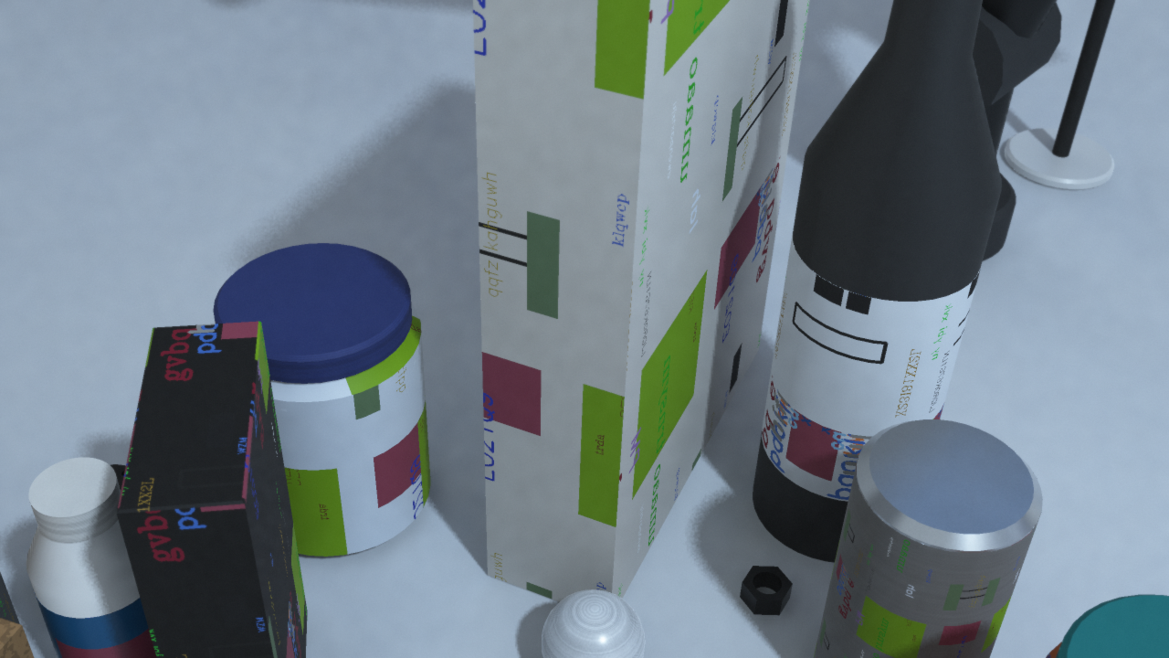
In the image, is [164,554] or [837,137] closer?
[164,554]

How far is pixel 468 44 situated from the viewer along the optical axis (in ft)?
3.248

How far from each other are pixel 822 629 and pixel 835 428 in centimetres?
8.3

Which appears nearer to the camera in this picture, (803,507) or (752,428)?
(803,507)

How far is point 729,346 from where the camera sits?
0.635m

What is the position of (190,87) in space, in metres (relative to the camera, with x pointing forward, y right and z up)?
(0.925, -0.280, 0.172)

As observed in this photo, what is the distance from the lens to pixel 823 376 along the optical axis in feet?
1.754

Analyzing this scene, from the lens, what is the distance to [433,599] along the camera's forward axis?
570 mm

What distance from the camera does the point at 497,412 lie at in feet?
1.696

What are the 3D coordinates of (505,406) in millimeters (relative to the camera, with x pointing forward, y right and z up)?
(513, -31, -30)

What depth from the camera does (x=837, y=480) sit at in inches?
22.15

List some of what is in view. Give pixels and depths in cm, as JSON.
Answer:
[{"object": "nut", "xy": [765, 580], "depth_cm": 57.9}, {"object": "bottle", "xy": [85, 564], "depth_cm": 46.7}]

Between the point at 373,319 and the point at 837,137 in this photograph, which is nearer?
the point at 837,137

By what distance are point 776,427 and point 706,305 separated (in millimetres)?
63

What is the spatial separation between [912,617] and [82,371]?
0.444 meters

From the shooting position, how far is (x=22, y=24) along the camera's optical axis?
0.994 metres

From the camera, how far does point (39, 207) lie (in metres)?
0.800

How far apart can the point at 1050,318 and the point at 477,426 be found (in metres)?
0.336
